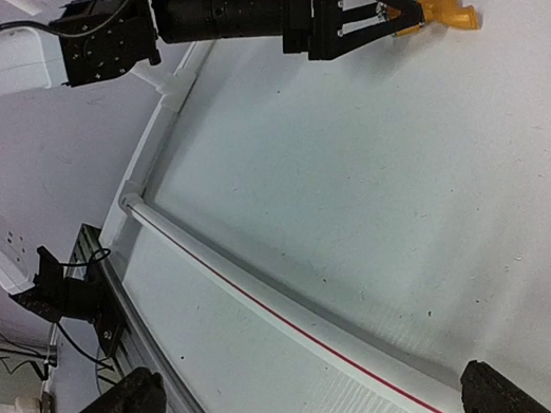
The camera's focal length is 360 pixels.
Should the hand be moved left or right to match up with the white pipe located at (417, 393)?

Right

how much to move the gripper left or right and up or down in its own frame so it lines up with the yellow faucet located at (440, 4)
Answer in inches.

4.3 inches right / 4.9 inches up

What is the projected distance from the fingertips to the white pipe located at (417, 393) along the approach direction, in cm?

~7.0 centimetres

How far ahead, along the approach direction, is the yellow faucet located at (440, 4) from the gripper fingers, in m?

~0.249 metres

